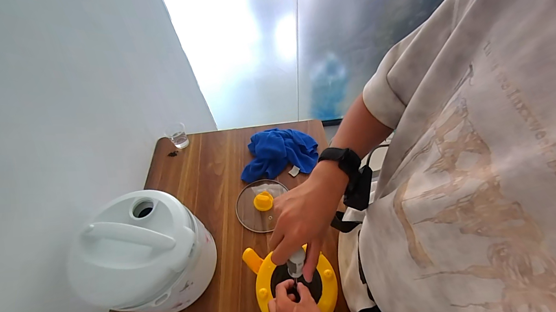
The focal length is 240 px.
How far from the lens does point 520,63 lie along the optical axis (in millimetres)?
176

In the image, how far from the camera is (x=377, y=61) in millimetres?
1496

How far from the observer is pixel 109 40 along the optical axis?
118.1 cm

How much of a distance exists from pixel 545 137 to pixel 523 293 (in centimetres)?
10.9

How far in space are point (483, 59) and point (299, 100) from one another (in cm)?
145.7

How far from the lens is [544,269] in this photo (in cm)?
15.5

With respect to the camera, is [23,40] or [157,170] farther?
[23,40]

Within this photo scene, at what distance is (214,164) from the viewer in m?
0.795

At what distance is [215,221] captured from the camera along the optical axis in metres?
0.667

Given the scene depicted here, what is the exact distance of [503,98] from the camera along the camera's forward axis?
183mm

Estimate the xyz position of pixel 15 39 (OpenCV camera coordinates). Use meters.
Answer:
(-1.130, -0.502, 1.020)

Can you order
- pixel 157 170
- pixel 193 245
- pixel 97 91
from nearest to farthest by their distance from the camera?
pixel 193 245 → pixel 157 170 → pixel 97 91

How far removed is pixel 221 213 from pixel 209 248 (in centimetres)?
15.2

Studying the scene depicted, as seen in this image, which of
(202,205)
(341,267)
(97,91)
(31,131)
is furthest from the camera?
(97,91)

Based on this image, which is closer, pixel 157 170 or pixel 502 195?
pixel 502 195

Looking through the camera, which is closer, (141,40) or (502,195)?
(502,195)

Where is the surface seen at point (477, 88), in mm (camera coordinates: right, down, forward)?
(173, -59, 206)

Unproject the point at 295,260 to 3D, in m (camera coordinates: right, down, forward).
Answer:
(0.023, 0.138, 0.311)

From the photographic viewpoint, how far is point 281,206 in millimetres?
316

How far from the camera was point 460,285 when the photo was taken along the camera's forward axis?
0.214 meters

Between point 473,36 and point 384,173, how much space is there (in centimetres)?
21.3

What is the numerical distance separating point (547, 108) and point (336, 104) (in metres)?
1.623

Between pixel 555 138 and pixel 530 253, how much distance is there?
0.080 metres
